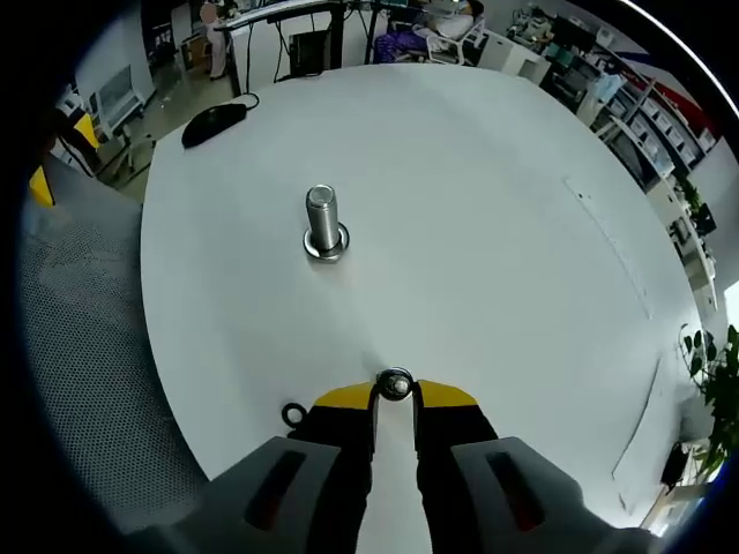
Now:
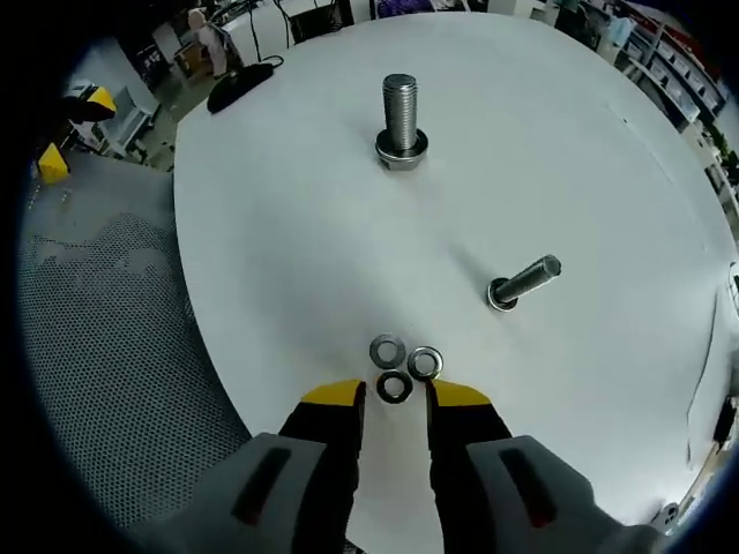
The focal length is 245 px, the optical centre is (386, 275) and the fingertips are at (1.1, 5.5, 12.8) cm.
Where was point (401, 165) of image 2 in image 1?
[324, 260]
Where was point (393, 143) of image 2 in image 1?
[317, 243]
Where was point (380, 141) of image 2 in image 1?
[307, 238]
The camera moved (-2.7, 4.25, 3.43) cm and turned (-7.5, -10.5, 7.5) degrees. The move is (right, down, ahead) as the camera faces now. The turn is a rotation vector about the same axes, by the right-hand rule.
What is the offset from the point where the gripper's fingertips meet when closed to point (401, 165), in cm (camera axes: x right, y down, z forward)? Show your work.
Same point in image 1: (324, 260)
Lens distortion: too large to triangulate
Depth by eye ≈ 15.1 cm
Right of the camera ≈ 1.0 cm
Down from the camera ≈ -7.3 cm
From the fingertips = (right, down, depth) - fingertips = (1.0, -7.3, 15.1) - (1.1, 5.5, 12.8) = (-0.1, -12.8, 2.3) cm
Is that point where the fingertips would close? no
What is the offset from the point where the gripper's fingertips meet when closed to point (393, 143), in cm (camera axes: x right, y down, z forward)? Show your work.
Same point in image 1: (317, 243)
Lens distortion: too large to triangulate
Depth by eye ≈ 14.1 cm
Right of the camera ≈ 0.4 cm
Down from the camera ≈ -8.5 cm
From the fingertips = (right, down, depth) - fingertips = (0.4, -8.5, 14.1) - (1.1, 5.5, 12.8) = (-0.7, -14.0, 1.3) cm
Is that point where the fingertips would close? no
